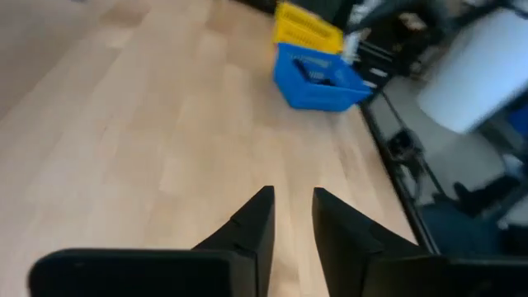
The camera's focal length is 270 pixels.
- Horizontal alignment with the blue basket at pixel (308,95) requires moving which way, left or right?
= right
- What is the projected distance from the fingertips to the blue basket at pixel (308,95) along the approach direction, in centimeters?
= 31.2
